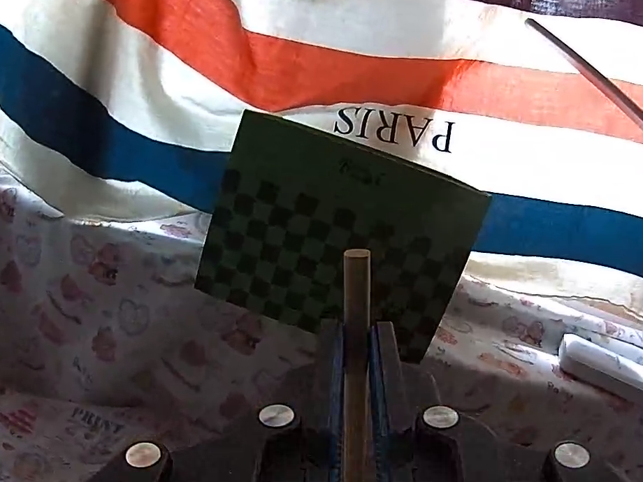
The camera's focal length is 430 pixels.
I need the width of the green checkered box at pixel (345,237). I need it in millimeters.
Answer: My estimate is 172 mm.
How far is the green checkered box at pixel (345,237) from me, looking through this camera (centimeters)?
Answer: 28.1 cm, roughly.
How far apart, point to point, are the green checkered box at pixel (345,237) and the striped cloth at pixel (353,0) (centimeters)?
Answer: Close to 18.8 cm.
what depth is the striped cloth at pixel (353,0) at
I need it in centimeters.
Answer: About 30.9 cm.
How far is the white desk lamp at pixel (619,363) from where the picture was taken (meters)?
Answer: About 0.362 m from the camera.
